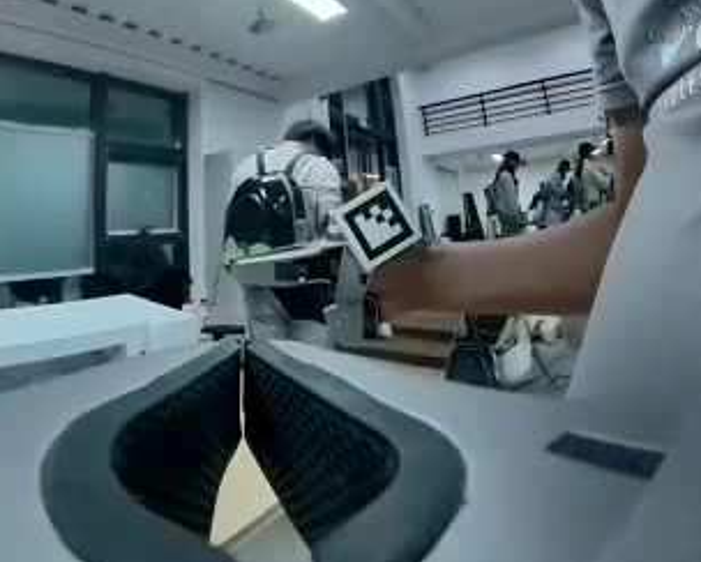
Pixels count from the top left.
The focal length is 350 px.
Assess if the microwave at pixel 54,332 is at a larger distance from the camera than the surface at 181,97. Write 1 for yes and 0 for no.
0
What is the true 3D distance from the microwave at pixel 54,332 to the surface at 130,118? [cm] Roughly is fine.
317
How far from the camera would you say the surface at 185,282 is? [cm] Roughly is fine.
175
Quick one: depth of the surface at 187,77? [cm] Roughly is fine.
273
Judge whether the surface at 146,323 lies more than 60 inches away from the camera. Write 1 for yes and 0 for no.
0
